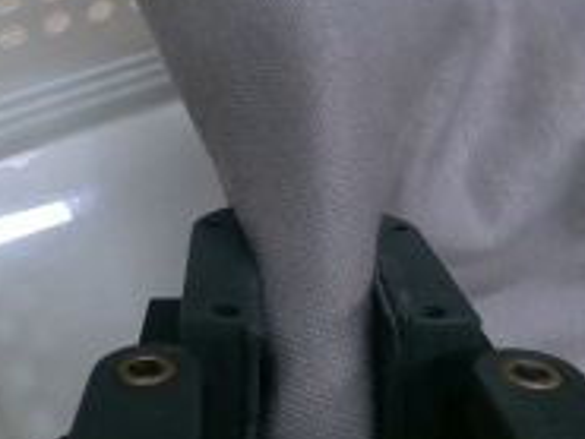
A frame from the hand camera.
Query: From the camera's point of view, which is nearer: the spot at column 45, row 153 or the spot at column 159, row 339?
Result: the spot at column 159, row 339
Query: What's the distance from my viewpoint to the spot at column 358, row 352?
Result: 8.9 cm
Query: If I'm looking through this camera, how far away is the spot at column 23, row 159?
Result: 21.8 cm
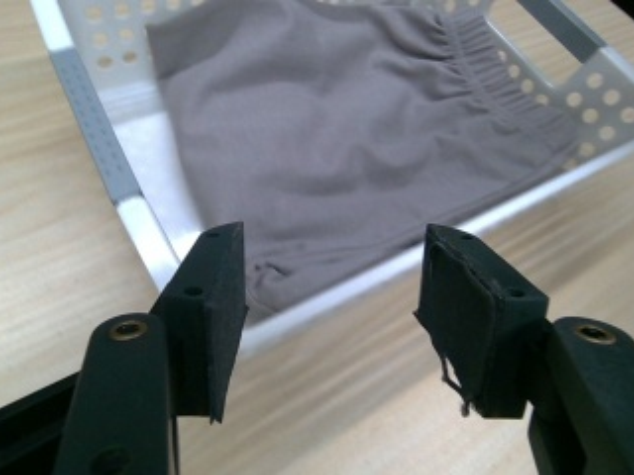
Query: From the camera's point of view, which is nearer: the spot at column 464, row 258 or the spot at column 254, row 34?
Result: the spot at column 464, row 258
Query: What's the distance from my viewpoint to the spot at column 627, row 198?
Result: 33.5 cm
Query: If I'm looking through this camera, how far away is the spot at column 38, row 58?
Result: 27.0 cm
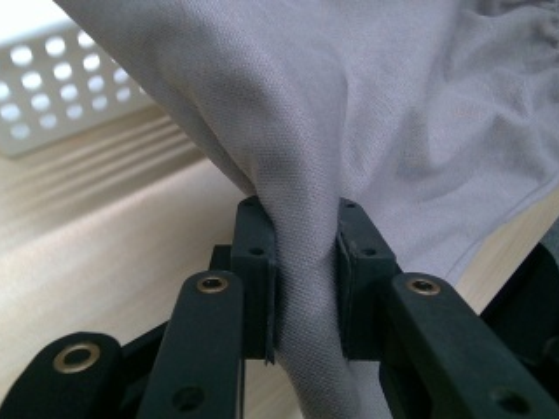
Query: From the camera's point of view, which is nearer: the spot at column 371, row 290 or the spot at column 16, row 154?
Result: the spot at column 371, row 290
Query: What's the distance from my viewpoint to the spot at column 179, row 116?
Result: 11.0 cm
Query: If I'm looking through this camera, how far away is the spot at column 329, row 257?
Result: 9.2 cm
